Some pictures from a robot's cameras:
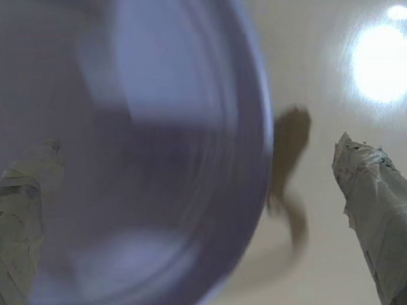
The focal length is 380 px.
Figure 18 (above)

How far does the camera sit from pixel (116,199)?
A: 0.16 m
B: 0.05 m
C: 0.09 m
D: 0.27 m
A

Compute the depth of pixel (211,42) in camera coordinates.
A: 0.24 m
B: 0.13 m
B

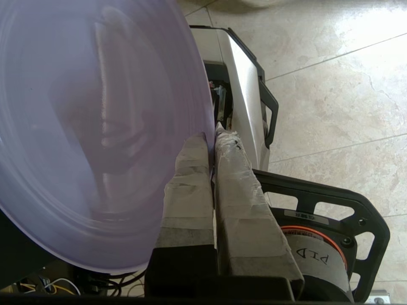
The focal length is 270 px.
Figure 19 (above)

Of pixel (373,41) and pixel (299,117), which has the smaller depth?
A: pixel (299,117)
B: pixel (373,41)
B

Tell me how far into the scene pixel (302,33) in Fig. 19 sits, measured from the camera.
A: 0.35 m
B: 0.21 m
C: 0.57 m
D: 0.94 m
D

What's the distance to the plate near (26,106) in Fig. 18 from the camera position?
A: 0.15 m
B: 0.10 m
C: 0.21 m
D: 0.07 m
A

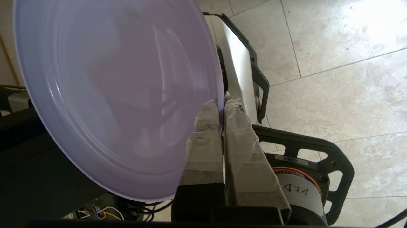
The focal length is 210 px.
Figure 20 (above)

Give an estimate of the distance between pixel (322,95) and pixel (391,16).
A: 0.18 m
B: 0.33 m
B

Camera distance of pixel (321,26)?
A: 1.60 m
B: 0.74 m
B

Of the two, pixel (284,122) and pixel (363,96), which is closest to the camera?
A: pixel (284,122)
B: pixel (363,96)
B

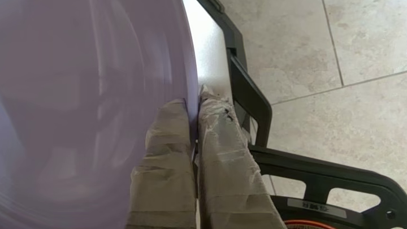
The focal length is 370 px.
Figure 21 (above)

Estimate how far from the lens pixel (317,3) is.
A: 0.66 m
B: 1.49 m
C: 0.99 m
A

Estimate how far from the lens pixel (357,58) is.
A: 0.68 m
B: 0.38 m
A

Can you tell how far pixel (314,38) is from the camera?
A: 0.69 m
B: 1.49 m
A

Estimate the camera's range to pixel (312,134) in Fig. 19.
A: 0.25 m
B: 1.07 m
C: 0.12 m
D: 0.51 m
B

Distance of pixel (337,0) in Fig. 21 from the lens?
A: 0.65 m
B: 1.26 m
A

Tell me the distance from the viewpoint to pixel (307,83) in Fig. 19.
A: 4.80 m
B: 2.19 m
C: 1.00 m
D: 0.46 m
C

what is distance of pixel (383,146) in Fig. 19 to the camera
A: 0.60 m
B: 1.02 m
B

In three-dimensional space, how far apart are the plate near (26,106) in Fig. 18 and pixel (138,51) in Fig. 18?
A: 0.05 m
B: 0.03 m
A

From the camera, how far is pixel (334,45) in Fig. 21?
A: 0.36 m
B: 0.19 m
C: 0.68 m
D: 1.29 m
C

